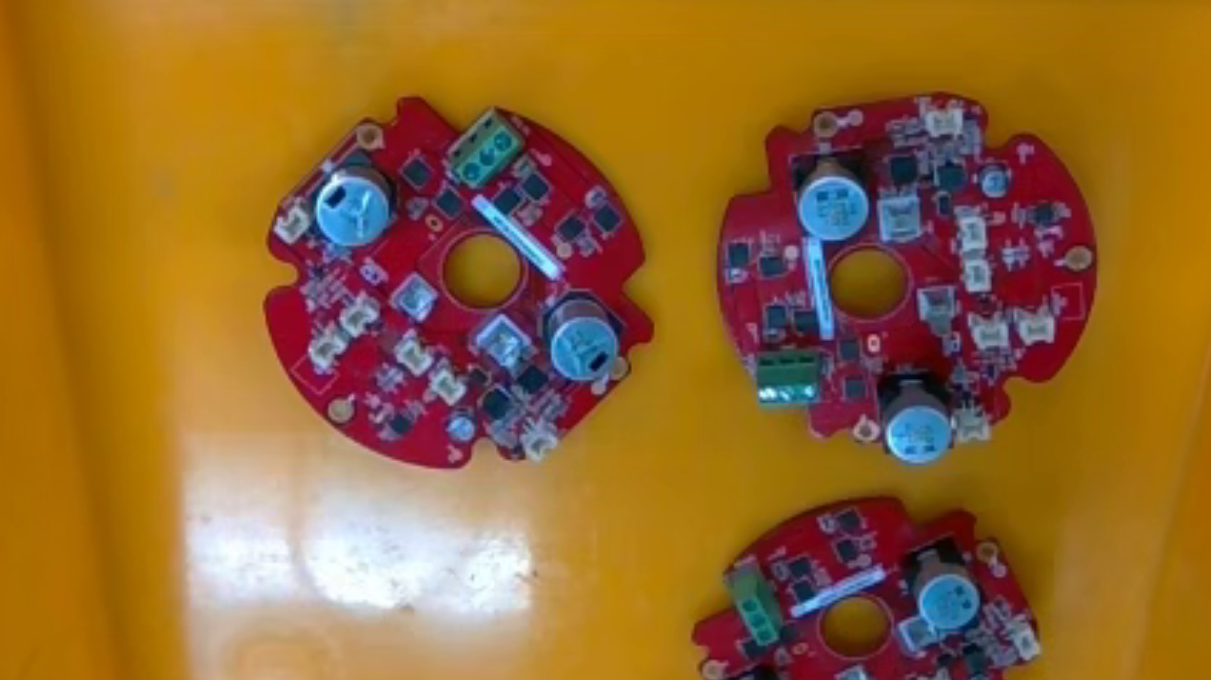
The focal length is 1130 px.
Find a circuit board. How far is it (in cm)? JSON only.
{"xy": [369, 321], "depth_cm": 27.3}
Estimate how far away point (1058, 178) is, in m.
0.263
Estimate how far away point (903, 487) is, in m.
0.307
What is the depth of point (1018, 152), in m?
0.261
